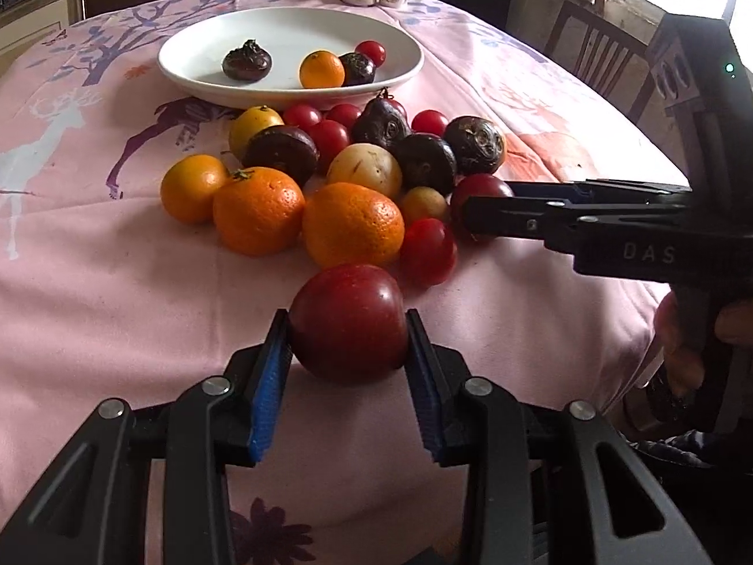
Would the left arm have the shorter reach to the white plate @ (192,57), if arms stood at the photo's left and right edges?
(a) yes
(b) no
(a)

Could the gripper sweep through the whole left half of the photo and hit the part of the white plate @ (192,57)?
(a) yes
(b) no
(a)

